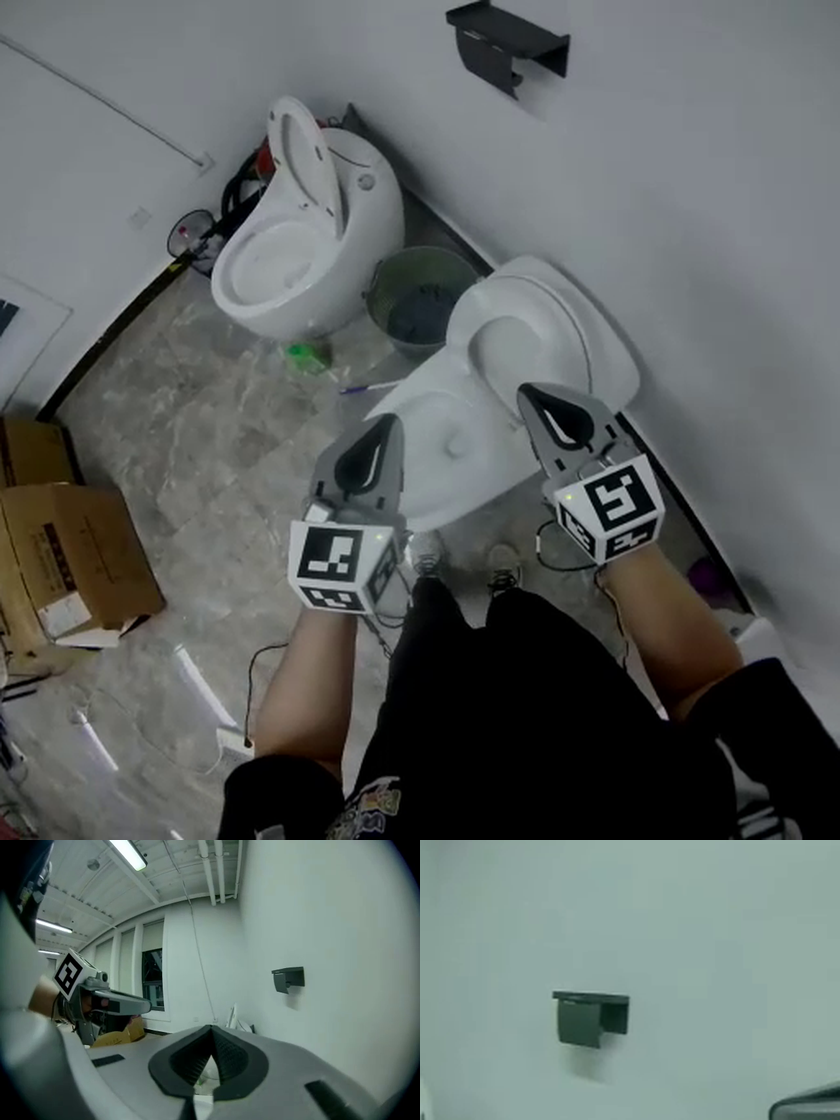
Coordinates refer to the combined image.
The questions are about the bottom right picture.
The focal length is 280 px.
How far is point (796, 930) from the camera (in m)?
0.543
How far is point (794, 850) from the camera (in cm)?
54.4
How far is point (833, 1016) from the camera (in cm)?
50.0
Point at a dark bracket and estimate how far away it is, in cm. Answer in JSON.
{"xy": [592, 1016], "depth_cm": 65.1}
